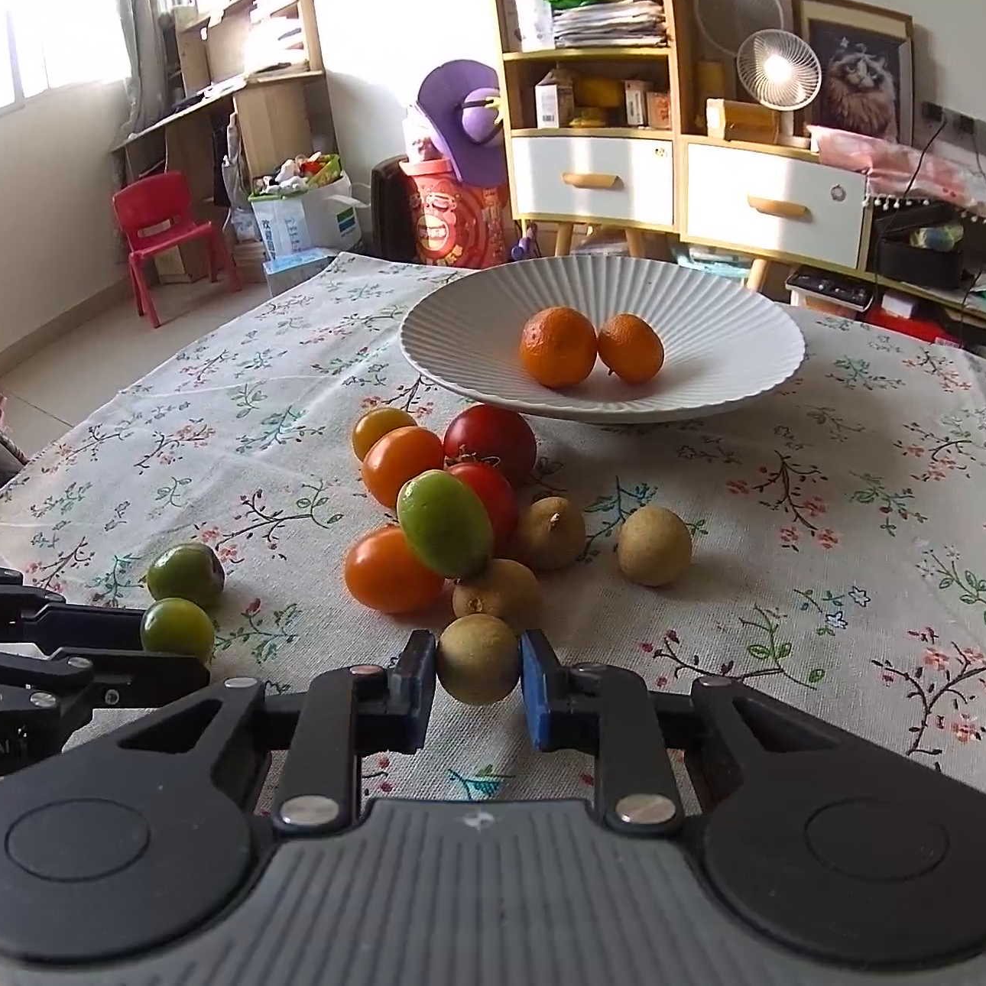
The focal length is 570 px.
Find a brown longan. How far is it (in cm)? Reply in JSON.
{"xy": [478, 658], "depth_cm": 12.8}
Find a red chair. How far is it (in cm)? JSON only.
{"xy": [164, 230], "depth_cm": 167.4}
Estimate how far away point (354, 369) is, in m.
0.341
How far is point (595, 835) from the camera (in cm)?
5.2
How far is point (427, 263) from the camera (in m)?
1.415
